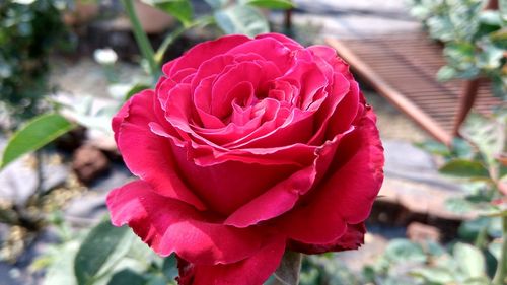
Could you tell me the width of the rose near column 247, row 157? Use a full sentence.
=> Width-wise, the rose near column 247, row 157 comes in at 10.1 centimetres.
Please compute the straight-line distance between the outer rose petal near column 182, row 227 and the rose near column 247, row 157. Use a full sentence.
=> The rose near column 247, row 157 lies at a distance from the outer rose petal near column 182, row 227 of about 3.5 centimetres.
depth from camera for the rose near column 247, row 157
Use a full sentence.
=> The photo places the rose near column 247, row 157 at a depth of 25.8 centimetres.
